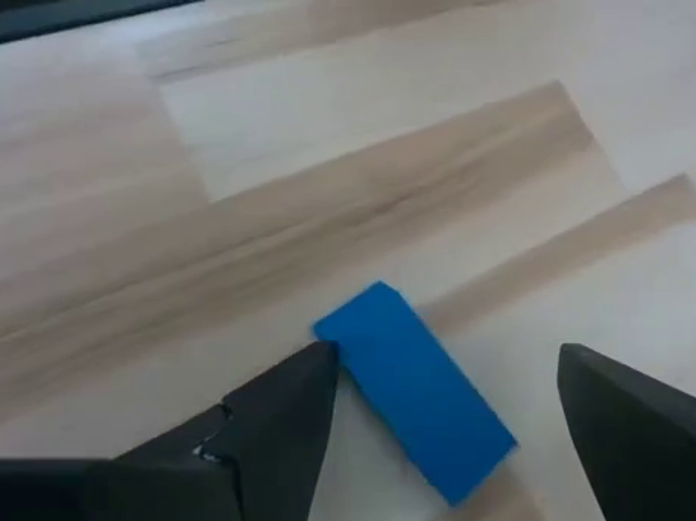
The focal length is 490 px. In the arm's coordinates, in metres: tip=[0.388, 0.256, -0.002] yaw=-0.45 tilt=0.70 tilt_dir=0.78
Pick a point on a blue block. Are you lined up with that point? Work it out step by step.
Blue block: pixel (415, 389)
Going straight down, the gripper lands at: (438, 364)
Gap right in the picture ~ -0.005 m
Gap up in the picture ~ -0.006 m
Picture right, in the arm's axes = (cos(yaw), sin(yaw)) = (cos(-0.45), sin(-0.45)) = (0.900, -0.435)
Picture up, in the arm's axes = (-sin(yaw), cos(yaw)) = (0.435, 0.900)
Move = gap right * picture right + gap up * picture up = -0.005 * (0.900, -0.435) + (-0.006) * (0.435, 0.900) = (-0.007, -0.003) m
Goal = tip + move = (0.388, 0.256) + (-0.007, -0.003) = (0.381, 0.253) m
Length of the move = sqrt((-0.007)**2 + (-0.003)**2) = 0.008 m
Lined up (within 0.02 m)? 0.008 < 0.02, so yes
